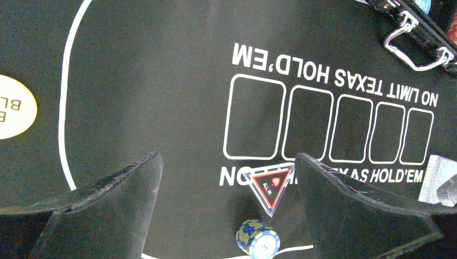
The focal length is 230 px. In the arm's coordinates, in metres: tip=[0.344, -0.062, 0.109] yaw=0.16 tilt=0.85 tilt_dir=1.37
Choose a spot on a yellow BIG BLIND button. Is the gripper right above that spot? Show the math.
Yellow BIG BLIND button: at (18, 102)
Where the gripper would land: (191, 137)
Offset right in the picture ≈ -0.140 m
Offset up in the picture ≈ 0.036 m
Picture right, in the arm's axes = (cos(yaw), sin(yaw)) = (cos(0.16), sin(0.16)) = (0.987, 0.159)
Picture up, in the arm's axes = (-sin(yaw), cos(yaw)) = (-0.159, 0.987)
Move = offset right · picture right + offset up · picture up = -0.140 · (0.987, 0.159) + 0.036 · (-0.159, 0.987) = (-0.144, 0.013) m
Target = tip + move = (0.344, -0.062) + (-0.144, 0.013) = (0.200, -0.049) m
Length of the move = √((-0.144)² + 0.013²) = 0.145 m
Lined up (within 0.02 m)? 0.145 ≥ 0.02, so no
